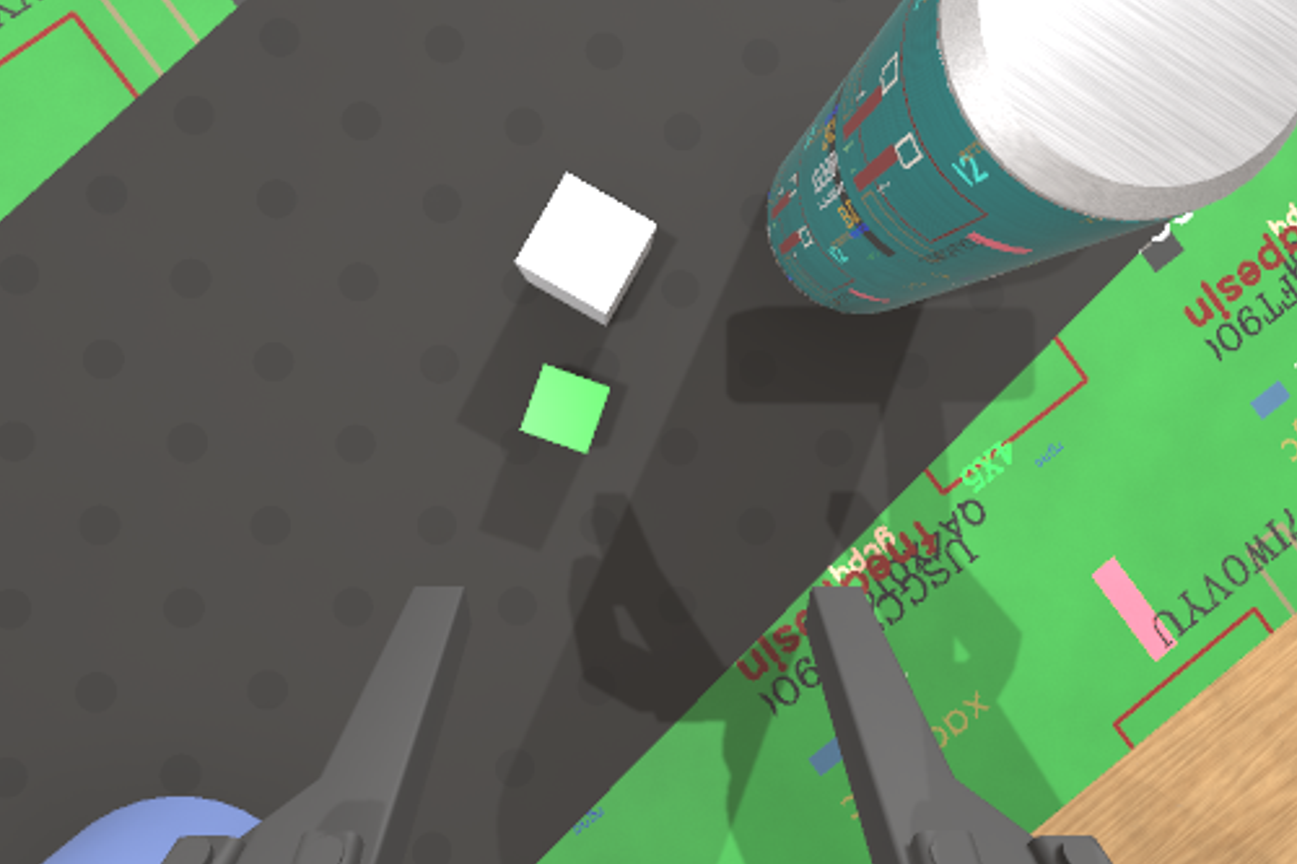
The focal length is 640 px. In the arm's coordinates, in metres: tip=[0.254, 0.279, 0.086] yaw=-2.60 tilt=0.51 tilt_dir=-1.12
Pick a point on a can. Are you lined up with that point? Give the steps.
Can: pixel (1059, 73)
Spot straight below the gripper: (623, 509)
Gap right in the image ≈ 0.066 m
Gap up in the image ≈ 0.089 m
Image right, in the arm's axes = (cos(yaw), sin(yaw)) = (cos(-2.60), sin(-2.60)) = (-0.857, -0.516)
Image up, in the arm's axes = (-sin(yaw), cos(yaw)) = (0.516, -0.857)
Move = gap right × image right + gap up × image up = 0.066 × (-0.857, -0.516) + 0.089 × (0.516, -0.857) = (-0.011, -0.110) m
Target = tip + move = (0.254, 0.279) + (-0.011, -0.110) = (0.243, 0.169) m
Distance to move = √((-0.011)² + (-0.110)²) = 0.111 m
Lined up (within 0.02 m)? 0.111 ≥ 0.02, so no
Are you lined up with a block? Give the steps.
Block: pixel (564, 408)
Spot straight below the gripper: (623, 509)
Gap right in the image ≈ -0.019 m
Gap up in the image ≈ 0.035 m
Image right, in the arm's axes = (cos(yaw), sin(yaw)) = (cos(-2.60), sin(-2.60)) = (-0.857, -0.516)
Image up, in the arm's axes = (-sin(yaw), cos(yaw)) = (0.516, -0.857)
Move = gap right × image right + gap up × image up = -0.019 × (-0.857, -0.516) + 0.035 × (0.516, -0.857) = (0.034, -0.020) m
Target = tip + move = (0.254, 0.279) + (0.034, -0.020) = (0.288, 0.259) m
Distance to move = √(0.034² + (-0.020)²) = 0.039 m
Lined up (within 0.02 m)? 0.039 ≥ 0.02, so no
